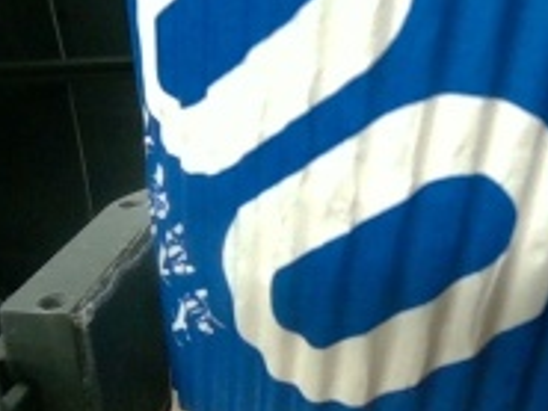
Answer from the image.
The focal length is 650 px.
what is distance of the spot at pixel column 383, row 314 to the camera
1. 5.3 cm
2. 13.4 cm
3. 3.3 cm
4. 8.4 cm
1

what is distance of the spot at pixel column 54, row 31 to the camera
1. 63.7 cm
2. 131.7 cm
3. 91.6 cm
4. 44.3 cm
2

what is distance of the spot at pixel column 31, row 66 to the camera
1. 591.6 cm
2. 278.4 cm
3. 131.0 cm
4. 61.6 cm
3

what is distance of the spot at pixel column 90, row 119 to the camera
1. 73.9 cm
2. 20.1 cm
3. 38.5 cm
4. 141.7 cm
4

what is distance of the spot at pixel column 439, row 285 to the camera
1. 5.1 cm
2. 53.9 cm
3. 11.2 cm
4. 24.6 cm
1

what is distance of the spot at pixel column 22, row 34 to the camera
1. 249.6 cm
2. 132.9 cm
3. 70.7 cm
2

